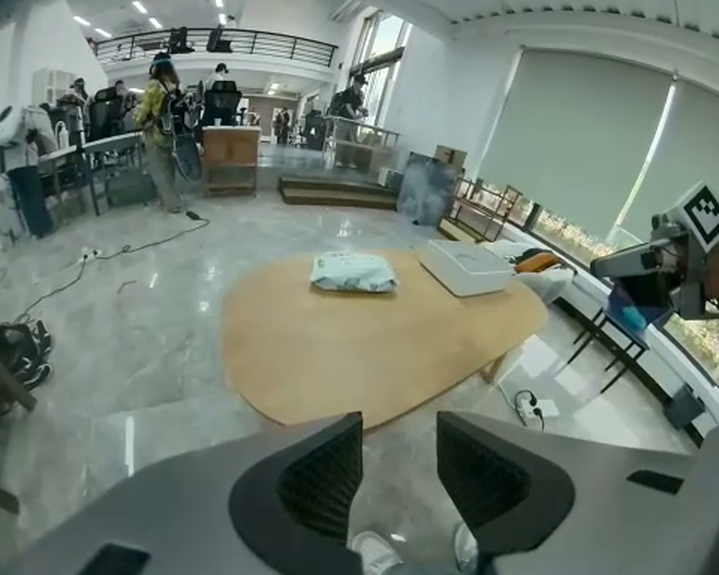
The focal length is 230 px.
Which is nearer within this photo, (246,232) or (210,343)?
(210,343)

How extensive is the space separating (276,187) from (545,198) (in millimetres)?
3276

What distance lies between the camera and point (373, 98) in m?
4.641

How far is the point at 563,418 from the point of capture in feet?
2.461

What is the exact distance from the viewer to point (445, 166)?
7.759ft

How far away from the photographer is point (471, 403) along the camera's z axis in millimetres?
817

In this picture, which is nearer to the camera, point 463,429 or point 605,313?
point 463,429

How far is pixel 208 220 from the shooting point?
189.7cm

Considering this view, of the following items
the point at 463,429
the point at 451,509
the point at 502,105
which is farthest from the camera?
the point at 502,105

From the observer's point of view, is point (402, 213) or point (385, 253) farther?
point (402, 213)

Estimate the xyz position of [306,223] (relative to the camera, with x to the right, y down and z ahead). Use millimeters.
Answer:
(-506, -599, 2128)

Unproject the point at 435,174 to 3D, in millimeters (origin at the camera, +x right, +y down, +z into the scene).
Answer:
(835, -1328, 2396)

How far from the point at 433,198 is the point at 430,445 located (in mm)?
2612

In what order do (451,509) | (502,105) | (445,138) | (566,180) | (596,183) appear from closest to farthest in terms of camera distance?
(451,509)
(596,183)
(566,180)
(502,105)
(445,138)

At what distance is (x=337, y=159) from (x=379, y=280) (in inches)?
159.06

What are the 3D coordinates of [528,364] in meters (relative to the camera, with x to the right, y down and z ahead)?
(0.979, 0.450, 1.057)

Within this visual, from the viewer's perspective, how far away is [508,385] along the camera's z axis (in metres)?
0.912

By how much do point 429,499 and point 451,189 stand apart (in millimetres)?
2918

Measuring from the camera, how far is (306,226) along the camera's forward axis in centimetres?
205.9

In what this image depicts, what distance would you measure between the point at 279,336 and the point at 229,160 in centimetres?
268.8

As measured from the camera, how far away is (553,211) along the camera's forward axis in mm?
1813

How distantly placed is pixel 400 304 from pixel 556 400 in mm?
1138

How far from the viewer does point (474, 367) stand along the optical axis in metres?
0.404
